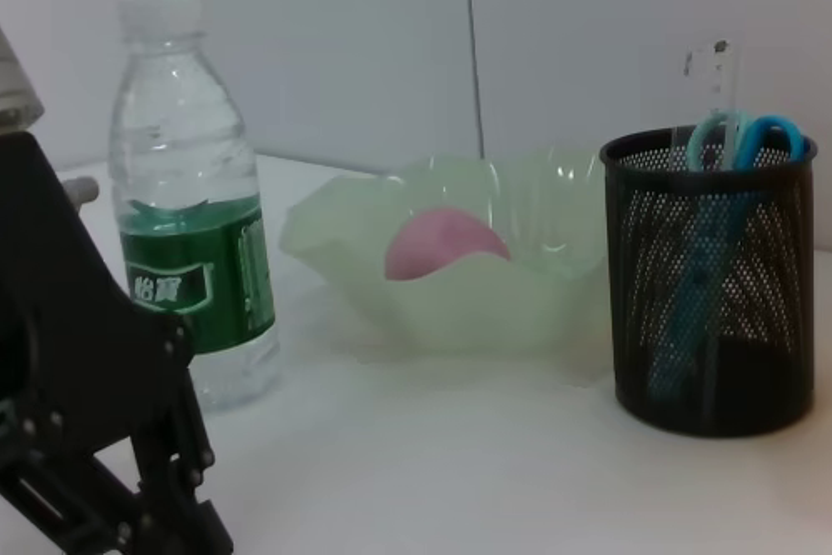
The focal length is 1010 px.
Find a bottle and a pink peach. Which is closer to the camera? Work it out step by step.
Bottle: pixel (190, 237), depth ~ 41.3 cm
Pink peach: pixel (441, 245), depth ~ 48.7 cm
Depths: 41.3 < 48.7
Closer to the camera: bottle
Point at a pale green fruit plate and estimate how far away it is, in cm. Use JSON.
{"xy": [494, 287], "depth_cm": 42.6}
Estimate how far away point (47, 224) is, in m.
0.269
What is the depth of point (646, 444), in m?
0.380
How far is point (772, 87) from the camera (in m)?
0.571
